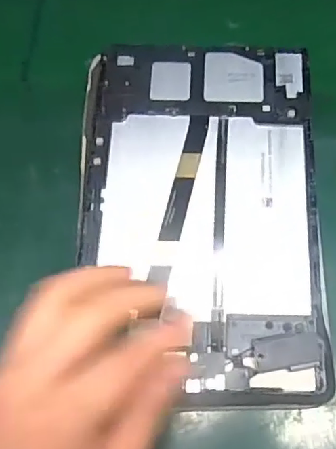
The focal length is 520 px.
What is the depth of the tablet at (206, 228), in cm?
33.7
